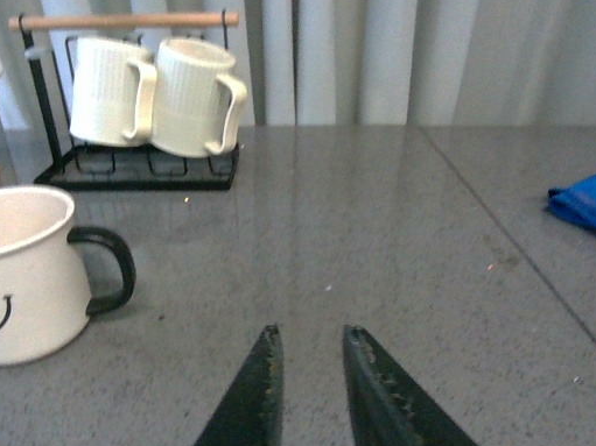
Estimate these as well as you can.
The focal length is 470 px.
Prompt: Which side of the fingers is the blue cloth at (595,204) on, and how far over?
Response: Roughly 0.285 m to the right for the blue cloth at (595,204).

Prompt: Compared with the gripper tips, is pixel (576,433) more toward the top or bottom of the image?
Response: Pixel (576,433) is nearer the bottom of the image than the gripper tips.

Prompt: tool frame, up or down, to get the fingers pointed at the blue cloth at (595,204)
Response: In the gripper frame, the vertical direction toward the blue cloth at (595,204) is down.

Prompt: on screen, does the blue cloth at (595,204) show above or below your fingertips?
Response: In the picture, the blue cloth at (595,204) is above the fingertips.

